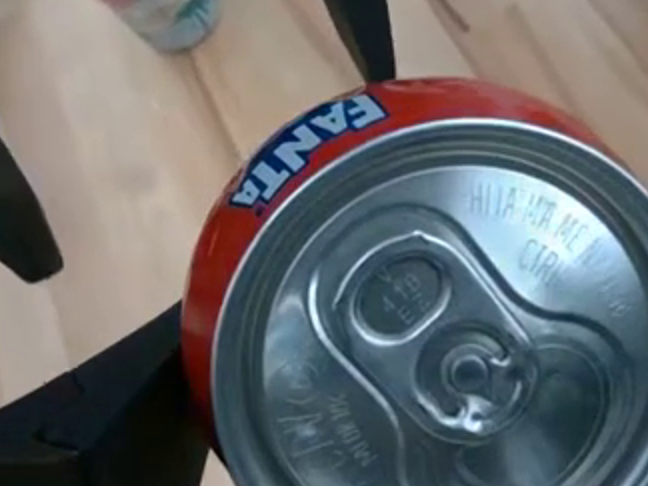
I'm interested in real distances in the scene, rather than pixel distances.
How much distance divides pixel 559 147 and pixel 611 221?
0.010 metres

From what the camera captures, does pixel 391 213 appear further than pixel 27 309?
No

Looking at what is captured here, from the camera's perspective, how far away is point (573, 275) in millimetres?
72

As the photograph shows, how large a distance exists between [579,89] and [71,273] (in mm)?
298

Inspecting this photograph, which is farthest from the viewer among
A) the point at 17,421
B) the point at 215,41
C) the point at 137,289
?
the point at 215,41

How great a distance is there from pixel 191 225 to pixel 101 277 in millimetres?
61

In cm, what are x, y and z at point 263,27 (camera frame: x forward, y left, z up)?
(38.9, 3.6, 13.1)

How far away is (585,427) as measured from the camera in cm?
7.2

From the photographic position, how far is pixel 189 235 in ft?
1.206

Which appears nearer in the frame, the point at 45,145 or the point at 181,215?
the point at 181,215

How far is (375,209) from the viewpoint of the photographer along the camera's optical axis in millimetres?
72

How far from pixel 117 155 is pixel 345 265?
1.163 feet

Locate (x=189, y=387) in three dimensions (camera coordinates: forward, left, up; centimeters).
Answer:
(8.5, 1.7, -1.8)

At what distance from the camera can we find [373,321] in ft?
0.240

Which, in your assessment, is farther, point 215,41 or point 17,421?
point 215,41

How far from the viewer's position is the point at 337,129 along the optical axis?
7.7 cm

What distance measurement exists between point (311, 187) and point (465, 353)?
0.083ft

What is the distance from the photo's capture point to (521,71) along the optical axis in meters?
0.329

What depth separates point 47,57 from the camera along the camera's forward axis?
43.9 cm

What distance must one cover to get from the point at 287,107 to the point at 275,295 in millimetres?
307

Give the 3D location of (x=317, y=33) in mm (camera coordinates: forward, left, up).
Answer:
(375, 4, 123)

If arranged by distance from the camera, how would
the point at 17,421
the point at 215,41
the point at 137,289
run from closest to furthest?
the point at 17,421 < the point at 137,289 < the point at 215,41

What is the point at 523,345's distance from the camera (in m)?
0.072
